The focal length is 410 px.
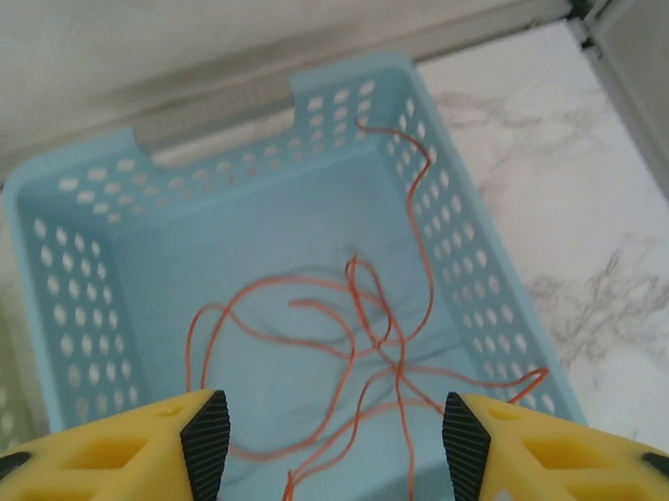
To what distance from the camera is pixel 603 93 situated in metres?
0.312

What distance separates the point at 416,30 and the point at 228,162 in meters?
0.193

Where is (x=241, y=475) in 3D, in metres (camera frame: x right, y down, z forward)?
(-0.054, 0.130, 0.239)

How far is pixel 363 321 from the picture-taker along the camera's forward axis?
26.1 centimetres

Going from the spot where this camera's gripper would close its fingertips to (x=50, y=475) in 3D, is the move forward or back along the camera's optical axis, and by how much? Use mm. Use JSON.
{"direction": "back", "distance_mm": 34}

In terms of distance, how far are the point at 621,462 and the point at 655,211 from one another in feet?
0.991

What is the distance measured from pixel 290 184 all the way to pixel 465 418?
22.0cm

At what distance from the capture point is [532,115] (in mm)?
304

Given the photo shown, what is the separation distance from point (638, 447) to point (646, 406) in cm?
25.5

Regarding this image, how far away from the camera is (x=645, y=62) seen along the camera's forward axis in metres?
0.333

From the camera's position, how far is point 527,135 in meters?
0.301

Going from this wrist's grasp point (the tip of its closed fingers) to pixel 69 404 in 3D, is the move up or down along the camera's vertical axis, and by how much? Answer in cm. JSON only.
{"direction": "down", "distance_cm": 3.0}

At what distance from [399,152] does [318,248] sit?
7.9cm

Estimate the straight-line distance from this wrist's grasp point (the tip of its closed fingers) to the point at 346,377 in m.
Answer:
0.165

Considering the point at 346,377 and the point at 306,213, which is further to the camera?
the point at 306,213

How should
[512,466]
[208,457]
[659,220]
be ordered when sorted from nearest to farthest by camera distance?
[512,466], [208,457], [659,220]

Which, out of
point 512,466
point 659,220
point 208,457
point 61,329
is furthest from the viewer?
point 659,220

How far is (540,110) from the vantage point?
30.6cm

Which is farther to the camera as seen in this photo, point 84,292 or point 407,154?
point 407,154

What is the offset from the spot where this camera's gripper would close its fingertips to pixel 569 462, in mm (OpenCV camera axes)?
(40, 0, -23)

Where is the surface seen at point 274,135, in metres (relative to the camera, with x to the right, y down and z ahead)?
(-0.034, -0.067, 0.233)

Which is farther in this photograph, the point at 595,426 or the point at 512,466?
the point at 595,426

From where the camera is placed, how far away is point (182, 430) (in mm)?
71

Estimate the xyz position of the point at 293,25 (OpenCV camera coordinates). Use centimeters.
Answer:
(-2.8, -15.7, 28.1)

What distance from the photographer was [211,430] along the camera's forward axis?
0.274 ft

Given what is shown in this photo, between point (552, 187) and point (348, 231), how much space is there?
15.1 cm

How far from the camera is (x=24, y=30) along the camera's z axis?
0.705ft
